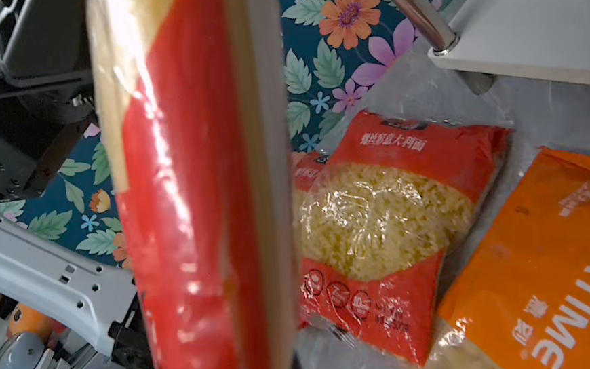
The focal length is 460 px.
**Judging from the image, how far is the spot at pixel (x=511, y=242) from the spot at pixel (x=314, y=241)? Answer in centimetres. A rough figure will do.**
around 19 cm

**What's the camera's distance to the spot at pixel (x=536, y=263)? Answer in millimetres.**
around 324 mm

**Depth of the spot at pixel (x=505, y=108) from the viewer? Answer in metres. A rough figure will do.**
around 0.48 m

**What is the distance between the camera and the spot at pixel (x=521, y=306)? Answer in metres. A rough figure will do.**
around 0.32 m

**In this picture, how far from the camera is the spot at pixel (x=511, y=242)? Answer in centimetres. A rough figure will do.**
around 35 cm

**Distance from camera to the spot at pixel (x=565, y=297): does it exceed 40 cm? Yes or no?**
no

